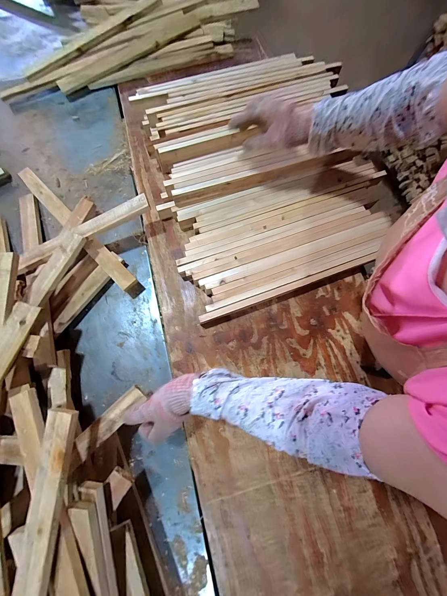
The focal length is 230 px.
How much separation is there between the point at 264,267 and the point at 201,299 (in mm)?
168

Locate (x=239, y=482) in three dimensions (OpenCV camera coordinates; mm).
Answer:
(31, 369, 464)

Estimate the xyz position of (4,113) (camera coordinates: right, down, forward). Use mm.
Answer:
(-662, -556, 699)

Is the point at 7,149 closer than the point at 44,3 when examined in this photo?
Yes

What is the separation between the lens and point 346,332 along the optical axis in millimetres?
538

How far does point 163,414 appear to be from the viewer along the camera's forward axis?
37.8 cm

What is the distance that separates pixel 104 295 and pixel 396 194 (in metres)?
1.442

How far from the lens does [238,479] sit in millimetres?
465

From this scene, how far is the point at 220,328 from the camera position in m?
0.539

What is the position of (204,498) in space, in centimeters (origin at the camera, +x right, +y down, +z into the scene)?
(-3.7, 39.2, 45.2)

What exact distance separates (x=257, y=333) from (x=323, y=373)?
0.557 feet

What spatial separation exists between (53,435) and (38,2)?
4.640 ft

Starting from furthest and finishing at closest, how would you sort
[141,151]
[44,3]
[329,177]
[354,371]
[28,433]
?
[44,3] → [141,151] → [329,177] → [354,371] → [28,433]

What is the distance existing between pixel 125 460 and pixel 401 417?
507 mm

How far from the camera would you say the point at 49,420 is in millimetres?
343

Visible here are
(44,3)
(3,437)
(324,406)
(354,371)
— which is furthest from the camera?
(44,3)

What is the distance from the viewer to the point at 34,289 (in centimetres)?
49.8

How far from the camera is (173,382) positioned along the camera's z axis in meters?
0.392

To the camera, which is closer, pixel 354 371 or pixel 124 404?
pixel 124 404

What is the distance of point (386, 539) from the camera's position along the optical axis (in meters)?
0.441

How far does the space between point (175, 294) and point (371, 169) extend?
0.591 meters

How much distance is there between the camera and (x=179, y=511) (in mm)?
460

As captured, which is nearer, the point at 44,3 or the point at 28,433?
the point at 28,433
